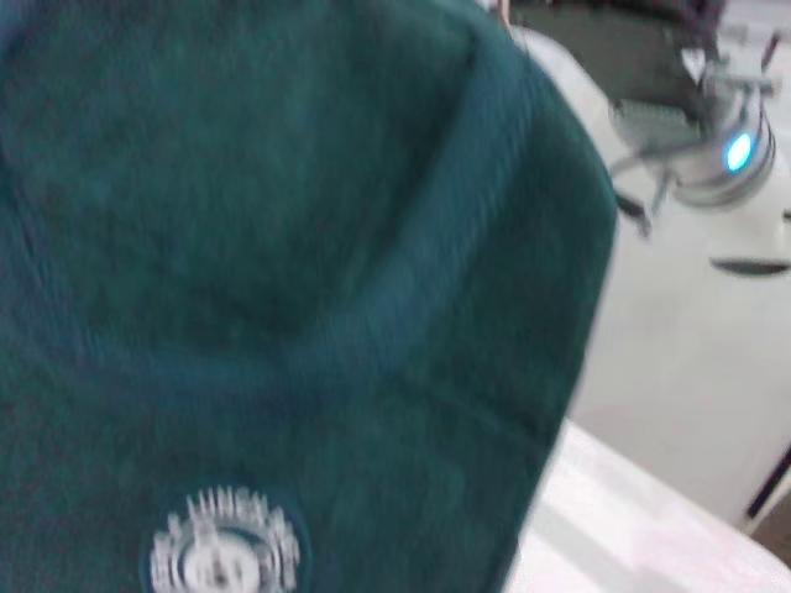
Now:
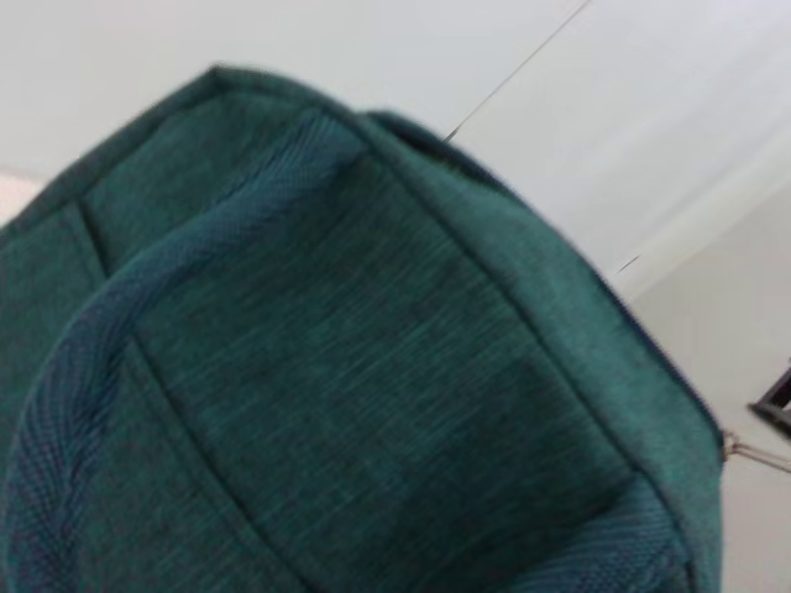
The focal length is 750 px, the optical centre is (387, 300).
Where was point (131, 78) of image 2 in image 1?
out of view
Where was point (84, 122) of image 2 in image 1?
out of view
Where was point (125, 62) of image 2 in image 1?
out of view
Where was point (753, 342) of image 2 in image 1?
[628, 256]
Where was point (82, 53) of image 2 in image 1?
out of view
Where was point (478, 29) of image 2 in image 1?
out of view
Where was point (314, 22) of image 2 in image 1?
out of view
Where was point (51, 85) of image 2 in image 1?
out of view
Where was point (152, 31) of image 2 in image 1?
out of view
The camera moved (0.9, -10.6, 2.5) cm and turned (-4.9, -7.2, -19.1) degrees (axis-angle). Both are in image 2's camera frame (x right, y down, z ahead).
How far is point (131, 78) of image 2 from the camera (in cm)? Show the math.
Match in image 1: out of view, so can't triangulate
Depth: about 38.7 cm
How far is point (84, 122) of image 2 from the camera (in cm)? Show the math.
Match in image 1: out of view, so can't triangulate
Depth: about 39.3 cm
